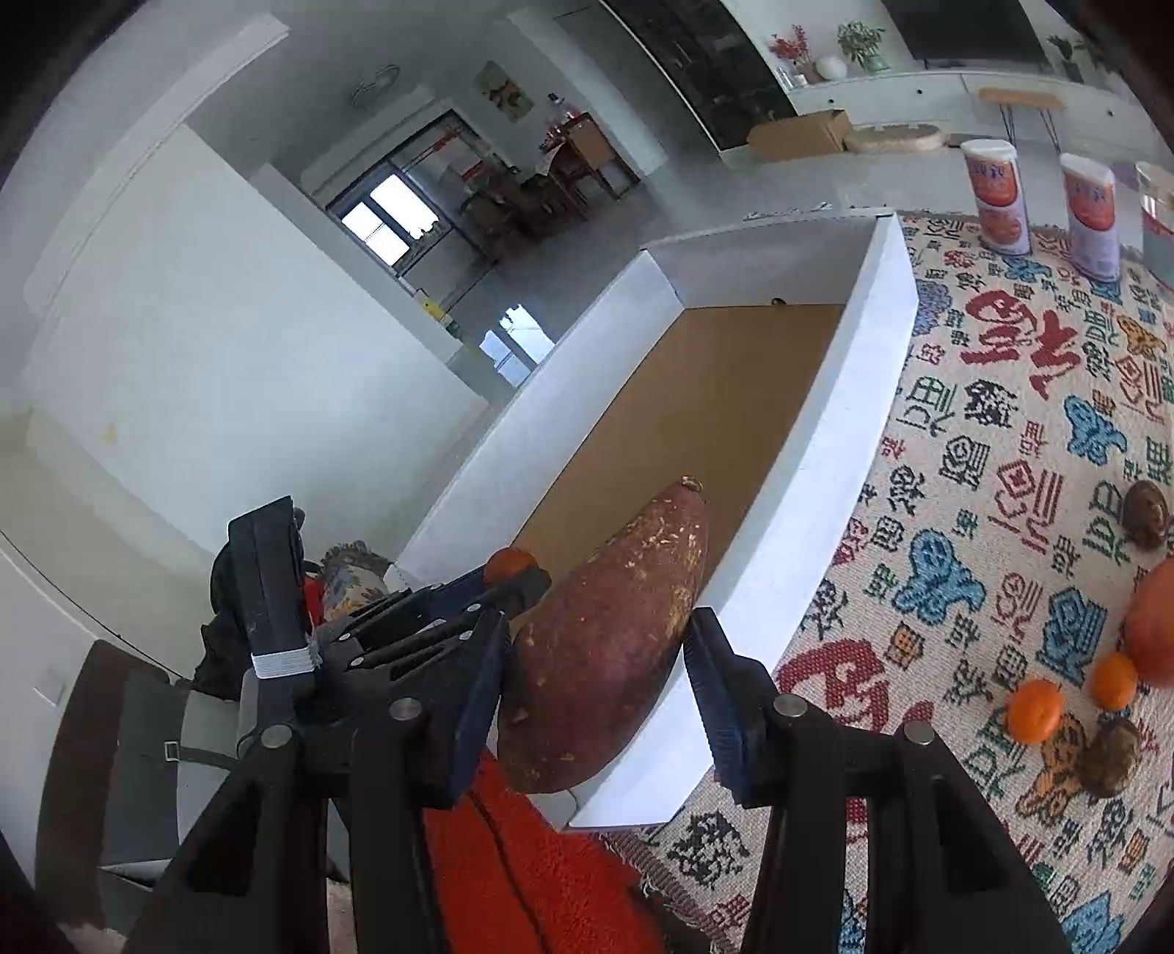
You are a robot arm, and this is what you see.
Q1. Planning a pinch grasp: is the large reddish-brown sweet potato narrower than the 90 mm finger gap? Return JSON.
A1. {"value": true}

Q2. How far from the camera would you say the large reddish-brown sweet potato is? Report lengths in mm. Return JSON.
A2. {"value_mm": 101}

